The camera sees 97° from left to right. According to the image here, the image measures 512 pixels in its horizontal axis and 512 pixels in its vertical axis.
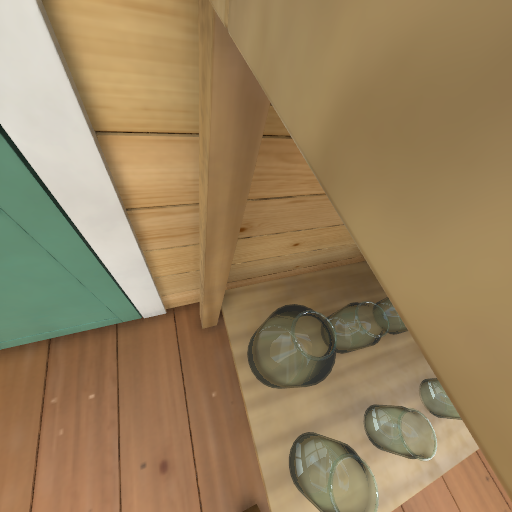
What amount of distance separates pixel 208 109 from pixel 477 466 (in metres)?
1.213

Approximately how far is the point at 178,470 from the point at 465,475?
34.22 inches

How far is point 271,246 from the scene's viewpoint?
603mm

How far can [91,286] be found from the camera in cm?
48.2

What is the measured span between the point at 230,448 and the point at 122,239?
0.621 m

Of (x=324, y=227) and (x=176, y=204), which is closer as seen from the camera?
(x=176, y=204)

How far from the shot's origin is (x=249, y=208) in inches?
17.30

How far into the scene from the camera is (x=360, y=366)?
0.602m

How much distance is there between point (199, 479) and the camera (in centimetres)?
57.0

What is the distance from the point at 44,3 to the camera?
166 millimetres

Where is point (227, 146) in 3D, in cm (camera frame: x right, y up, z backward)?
(-2.6, 10.0, -20.5)

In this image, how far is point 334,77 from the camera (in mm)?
34

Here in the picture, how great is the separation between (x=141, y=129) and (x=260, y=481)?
826mm

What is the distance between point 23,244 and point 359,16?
0.472m

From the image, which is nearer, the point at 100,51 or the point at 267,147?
the point at 100,51

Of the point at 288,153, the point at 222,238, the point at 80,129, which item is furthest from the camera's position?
the point at 288,153

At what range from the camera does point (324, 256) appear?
2.584 feet

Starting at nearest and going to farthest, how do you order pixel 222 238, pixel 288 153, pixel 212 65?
pixel 212 65 < pixel 222 238 < pixel 288 153

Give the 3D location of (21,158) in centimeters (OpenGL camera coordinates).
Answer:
(-24.8, 10.3, -23.8)

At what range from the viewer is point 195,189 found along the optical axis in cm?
35.9

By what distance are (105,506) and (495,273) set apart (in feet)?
2.765

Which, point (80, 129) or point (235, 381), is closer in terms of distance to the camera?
point (80, 129)

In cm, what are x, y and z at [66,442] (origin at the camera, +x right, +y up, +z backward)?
(-46.9, -46.2, -55.5)
